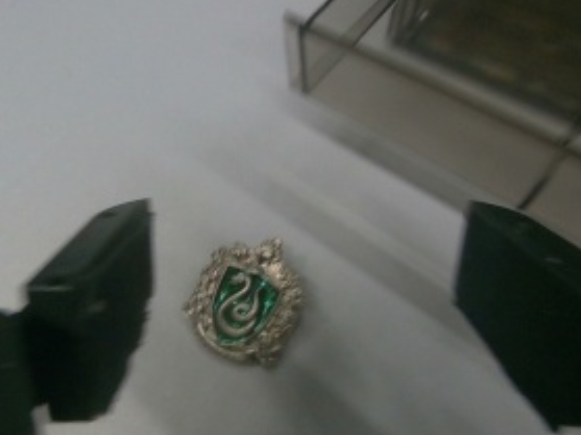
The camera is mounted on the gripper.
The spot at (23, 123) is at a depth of 190 mm.
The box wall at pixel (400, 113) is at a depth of 126 mm.
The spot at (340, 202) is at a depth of 166 mm.
